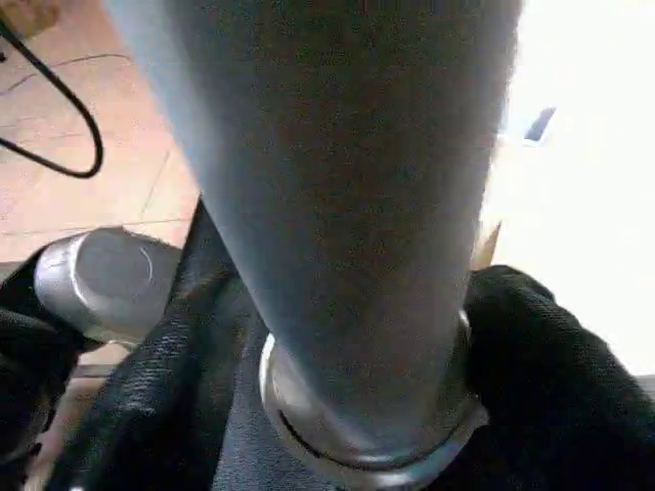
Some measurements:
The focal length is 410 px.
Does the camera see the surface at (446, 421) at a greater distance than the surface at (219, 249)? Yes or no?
no
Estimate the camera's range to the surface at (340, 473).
9.2 centimeters
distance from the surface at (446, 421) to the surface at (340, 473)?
2.7 centimeters
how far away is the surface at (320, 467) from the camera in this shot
9.3 centimeters
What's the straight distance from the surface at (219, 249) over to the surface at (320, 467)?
12.5 centimeters
